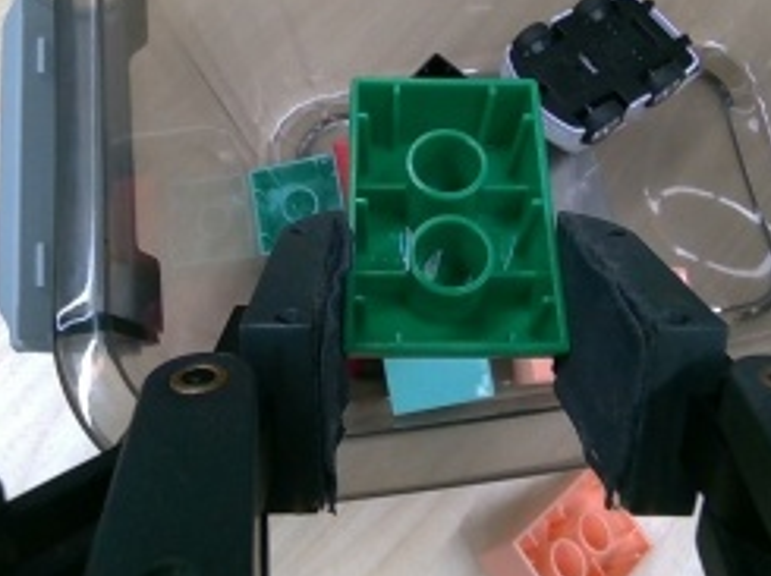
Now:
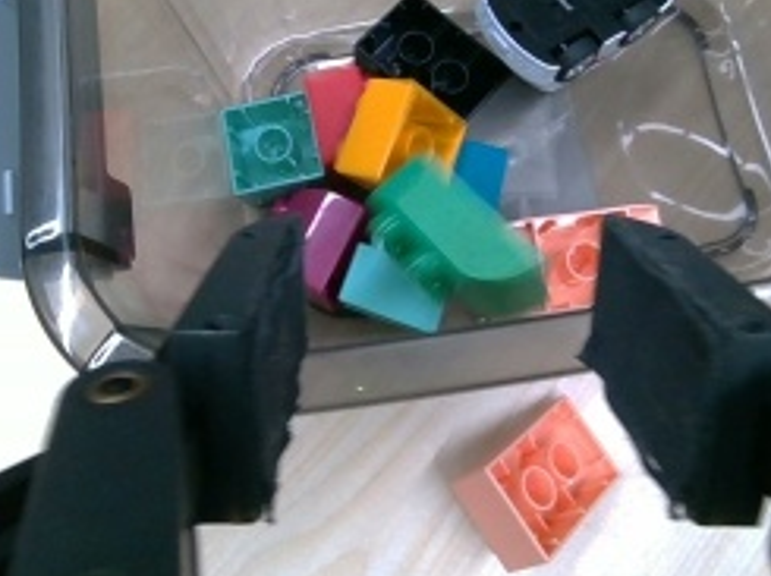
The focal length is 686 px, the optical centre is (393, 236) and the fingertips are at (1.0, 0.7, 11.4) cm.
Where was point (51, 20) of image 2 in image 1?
[87, 93]
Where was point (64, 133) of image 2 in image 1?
[96, 211]
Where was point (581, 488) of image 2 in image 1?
[612, 562]
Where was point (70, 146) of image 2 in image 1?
[102, 223]
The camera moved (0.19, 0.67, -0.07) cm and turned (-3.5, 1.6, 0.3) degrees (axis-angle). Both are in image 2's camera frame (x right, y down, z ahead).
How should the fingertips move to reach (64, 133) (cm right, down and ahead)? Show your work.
In image 1: (96, 211)
Lens distortion: small
With the camera's turn undone = (96, 211) rotated by (3.5, -1.6, -0.3) degrees = (71, 170)
Shift in y = 170 - 133 = 37 px
Pixels from centre = 170 - 236 = -66 px
Depth = (focal length * move down - pixels from centre * move ahead) / shift = (686 * 0.67 - (-66) * (-0.07)) / 37 = (459.62 - 4.62) / 37 = 455 / 37 = 12.3 cm
Right of the camera = (x - centre x) * depth / focal length = (64 - 393) * 12.3 / 686 = -5.9 cm
Down from the camera = (y - centre y) * depth / focal length = (133 - 236) * 12.3 / 686 = -1.8 cm
From the fingertips = (right, down, depth) - fingertips = (-5.9, -1.8, 12.3) - (1.0, 0.7, 11.4) = (-6.9, -2.5, 0.9) cm
Between the fingers? no
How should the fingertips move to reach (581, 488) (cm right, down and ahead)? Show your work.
In image 1: (612, 562)
Lens distortion: small
With the camera's turn undone = (612, 562) rotated by (3.5, -1.6, -0.3) degrees = (587, 509)
Shift in y = 509 - 488 = 21 px
Pixels from centre = 509 - 236 = 273 px
Depth = (focal length * move down - pixels from centre * move ahead) / shift = (686 * 0.67 - 273 * (-0.07)) / 21 = (459.62 - (-19.11)) / 21 = 478.73 / 21 = 22.8 cm
Right of the camera = (x - centre x) * depth / focal length = (581 - 393) * 22.8 / 686 = 6.2 cm
Down from the camera = (y - centre y) * depth / focal length = (488 - 236) * 22.8 / 686 = 8.4 cm
From the fingertips = (right, down, depth) - fingertips = (6.2, 8.4, 22.8) - (1.0, 0.7, 11.4) = (5.2, 7.7, 11.4) cm
Between the fingers? no
